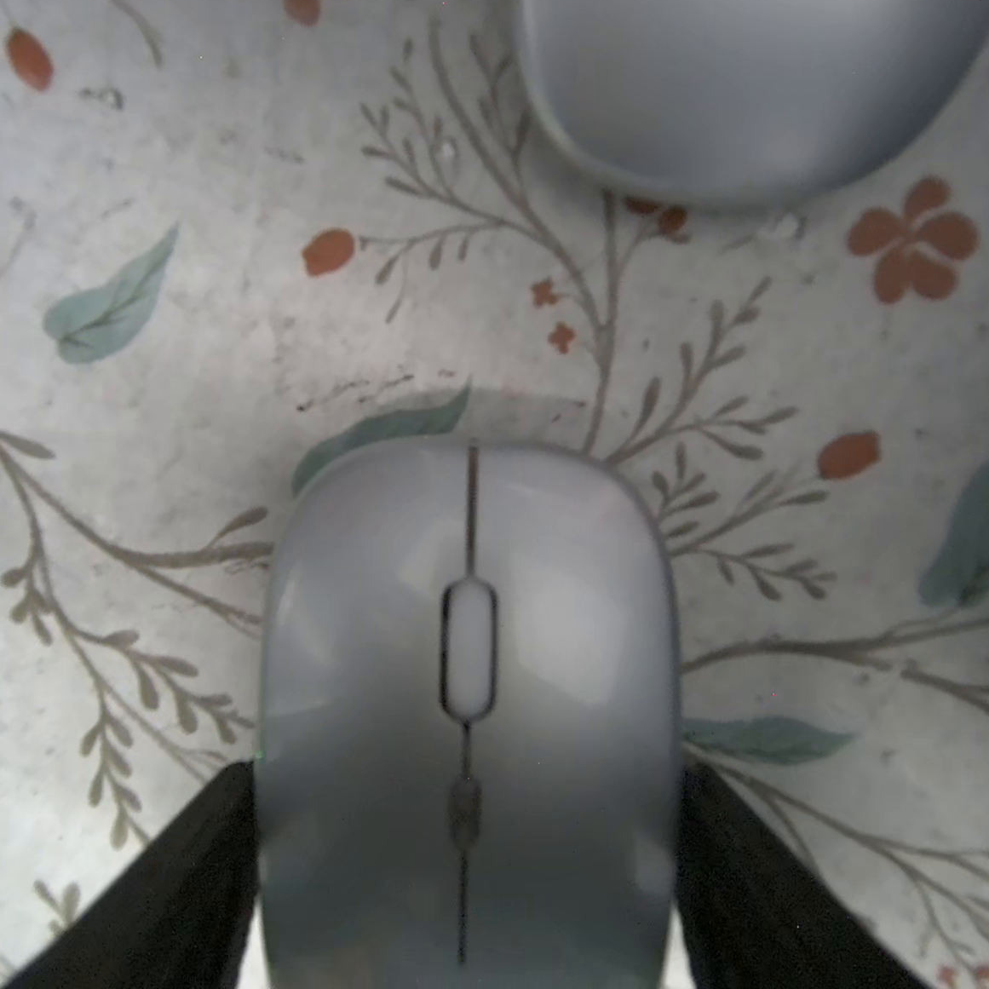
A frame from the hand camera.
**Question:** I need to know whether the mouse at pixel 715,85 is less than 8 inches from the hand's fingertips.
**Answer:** Yep.

